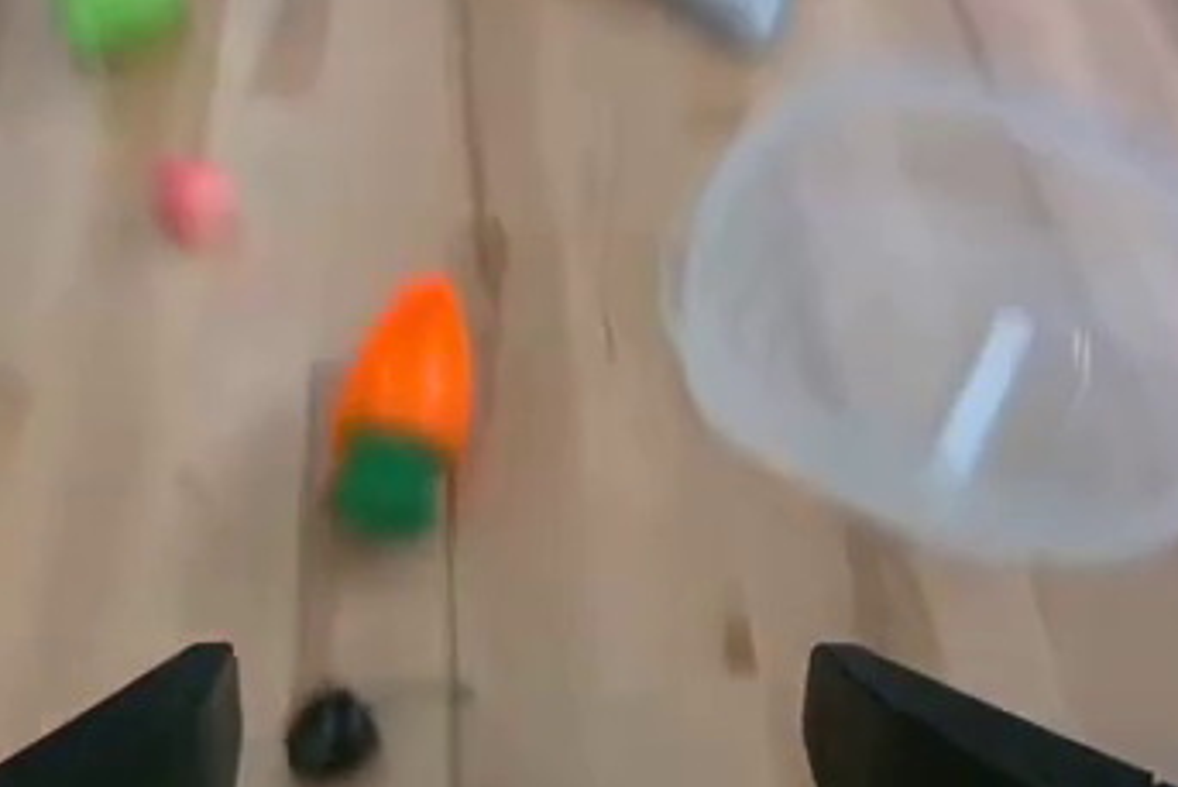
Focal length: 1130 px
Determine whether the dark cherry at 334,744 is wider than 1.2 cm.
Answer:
Yes
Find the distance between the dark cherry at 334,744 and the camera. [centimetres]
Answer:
28.5 cm
